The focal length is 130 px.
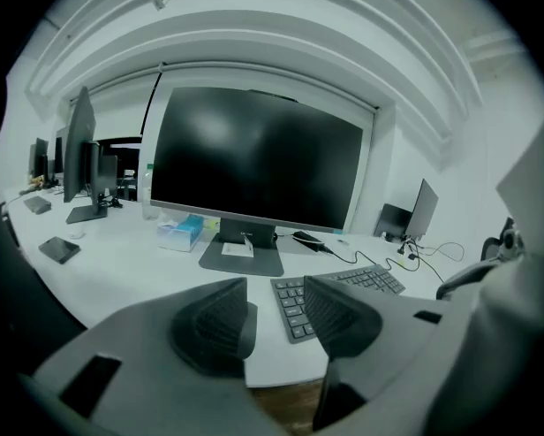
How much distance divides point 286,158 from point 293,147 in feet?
0.11

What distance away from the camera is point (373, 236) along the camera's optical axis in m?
0.79

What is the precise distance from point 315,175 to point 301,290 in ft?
0.87

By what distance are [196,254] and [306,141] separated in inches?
15.92

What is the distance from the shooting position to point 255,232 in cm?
41.0

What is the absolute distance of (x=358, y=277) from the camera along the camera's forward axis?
318 mm

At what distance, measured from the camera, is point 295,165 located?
0.987ft

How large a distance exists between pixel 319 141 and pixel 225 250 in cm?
38.2

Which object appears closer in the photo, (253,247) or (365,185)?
(253,247)

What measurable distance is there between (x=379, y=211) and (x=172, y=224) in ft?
3.65

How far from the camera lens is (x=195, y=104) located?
23.4cm

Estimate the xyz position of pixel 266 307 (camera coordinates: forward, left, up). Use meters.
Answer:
(0.226, 0.011, -0.169)

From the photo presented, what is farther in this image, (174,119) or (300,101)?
(300,101)

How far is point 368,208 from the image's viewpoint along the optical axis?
872 millimetres

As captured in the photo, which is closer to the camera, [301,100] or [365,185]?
[301,100]

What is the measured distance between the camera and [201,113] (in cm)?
24.3

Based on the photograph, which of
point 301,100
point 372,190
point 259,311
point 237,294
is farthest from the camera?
point 372,190

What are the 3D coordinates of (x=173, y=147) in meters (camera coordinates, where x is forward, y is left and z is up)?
(0.254, 0.237, 0.168)

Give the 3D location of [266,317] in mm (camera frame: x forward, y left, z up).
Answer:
(204, 10, -175)

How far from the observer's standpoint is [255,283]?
0.28 meters

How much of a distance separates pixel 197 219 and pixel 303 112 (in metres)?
0.42

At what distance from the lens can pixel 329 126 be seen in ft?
0.93

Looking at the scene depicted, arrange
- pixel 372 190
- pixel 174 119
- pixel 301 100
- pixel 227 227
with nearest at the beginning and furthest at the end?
pixel 174 119
pixel 227 227
pixel 301 100
pixel 372 190
